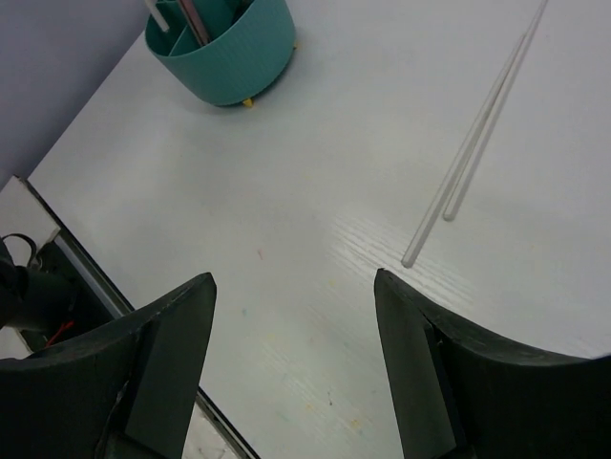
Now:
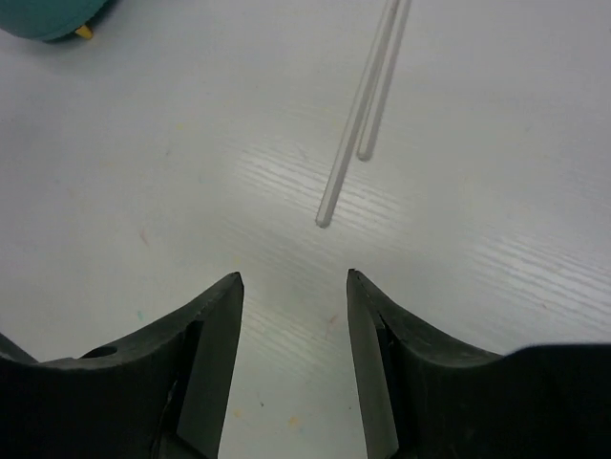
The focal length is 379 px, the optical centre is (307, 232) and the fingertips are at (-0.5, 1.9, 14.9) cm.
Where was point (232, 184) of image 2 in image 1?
[338, 224]
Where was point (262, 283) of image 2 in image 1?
[354, 304]
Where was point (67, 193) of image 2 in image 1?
[208, 213]
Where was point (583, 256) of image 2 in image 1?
out of view
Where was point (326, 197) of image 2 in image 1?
[413, 243]
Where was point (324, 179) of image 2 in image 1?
[413, 232]
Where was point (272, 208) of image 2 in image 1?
[367, 247]
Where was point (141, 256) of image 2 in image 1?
[256, 268]
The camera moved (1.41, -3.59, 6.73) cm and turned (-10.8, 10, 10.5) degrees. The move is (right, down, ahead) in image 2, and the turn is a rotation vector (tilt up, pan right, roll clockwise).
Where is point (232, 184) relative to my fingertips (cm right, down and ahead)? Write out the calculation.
Match in image 1: (338, 224)
Lens distortion: small
Without the rotation = (338, 224) rotated by (10.8, -10, -10.5) degrees = (263, 152)
Parallax in y = 152 − 184 = -32 px
Pixels from centre = 152 − 232 = -80 px
Depth = (focal length × move down − pixels from centre × move ahead) / parallax = (379 × (-3.59) − (-80) × 6.73) / (-32) = (-1360.61 − (-538.4)) / (-32) = -822.21 / (-32) = 25.7 cm
Right of the camera = (x − centre x) × depth / focal length = (232 − 307) × 25.7 / 379 = -5.1 cm
Down from the camera = (y − centre y) × depth / focal length = (184 − 232) × 25.7 / 379 = -3.3 cm
From the fingertips = (right, down, depth) − fingertips = (-5.1, -3.3, 25.7) − (-0.5, 1.9, 14.9) = (-4.6, -5.2, 10.8) cm
Between the fingers? no
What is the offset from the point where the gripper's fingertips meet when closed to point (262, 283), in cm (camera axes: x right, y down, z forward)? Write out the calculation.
Match in image 1: (354, 304)
Lens distortion: small
Without the rotation = (354, 304) rotated by (10.8, -10, -10.5) degrees = (293, 228)
Parallax in y = 228 − 283 = -55 px
Pixels from centre = 228 − 232 = -4 px
Depth = (focal length × move down − pixels from centre × move ahead) / parallax = (379 × (-3.59) − (-4) × 6.73) / (-55) = (-1360.61 − (-26.92)) / (-55) = -1333.69 / (-55) = 24.2 cm
Right of the camera = (x − centre x) × depth / focal length = (262 − 307) × 24.2 / 379 = -2.9 cm
Down from the camera = (y − centre y) × depth / focal length = (283 − 232) × 24.2 / 379 = 3.3 cm
From the fingertips = (right, down, depth) − fingertips = (-2.9, 3.3, 24.2) − (-0.5, 1.9, 14.9) = (-2.4, 1.4, 9.3) cm
Between the fingers? no
